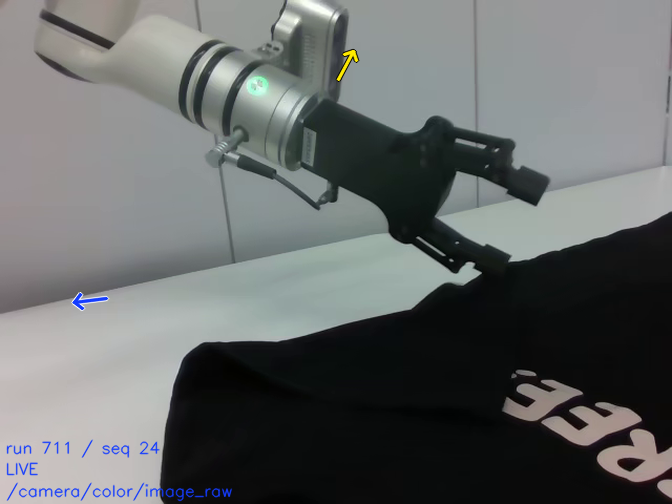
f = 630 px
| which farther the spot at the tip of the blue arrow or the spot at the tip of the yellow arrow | the spot at the tip of the yellow arrow |
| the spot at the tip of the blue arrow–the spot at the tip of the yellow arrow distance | 47.7 cm |
